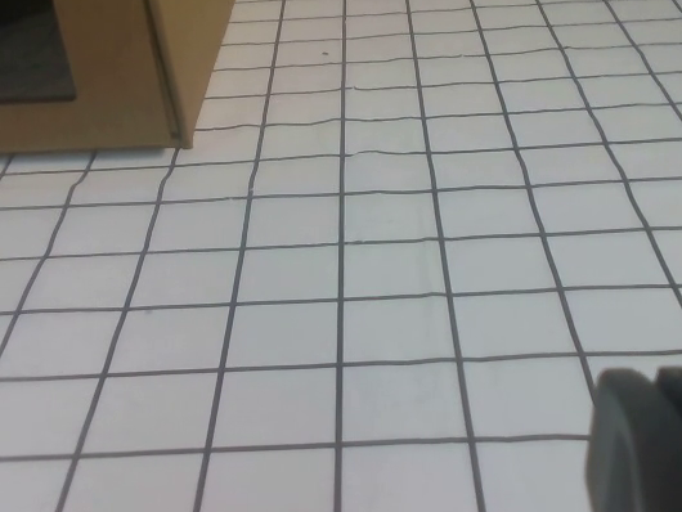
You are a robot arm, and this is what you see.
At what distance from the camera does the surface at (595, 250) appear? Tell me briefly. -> Roughly 35.1 cm.
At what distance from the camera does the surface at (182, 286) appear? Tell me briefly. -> Roughly 35.4 cm.
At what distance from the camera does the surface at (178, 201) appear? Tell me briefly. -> Roughly 40.9 cm.
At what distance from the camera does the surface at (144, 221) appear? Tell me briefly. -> Roughly 39.6 cm.
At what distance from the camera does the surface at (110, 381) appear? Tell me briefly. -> Roughly 31.1 cm.
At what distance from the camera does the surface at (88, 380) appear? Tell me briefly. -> Roughly 31.2 cm.
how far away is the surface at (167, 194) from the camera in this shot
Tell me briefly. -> The depth is 41.4 cm.
